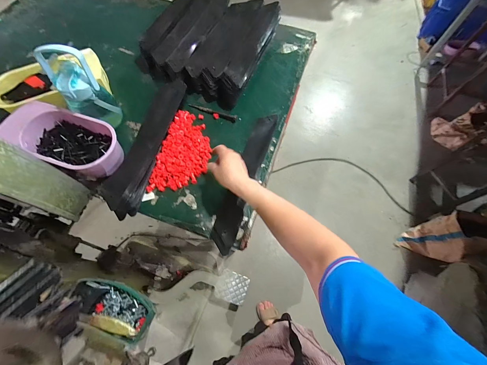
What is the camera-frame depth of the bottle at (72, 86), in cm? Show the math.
Edge pixels: (53, 44), (114, 128)
Physical size parallel to the image plane ≈ 27.7 cm
Size in pixels = √((114 − 53)² + (128 − 44)²) = 104 px
Focal length ≈ 230 px
Distance = focal length × physical size / size in pixels = 230 × 27.7 / 104 = 61.3 cm
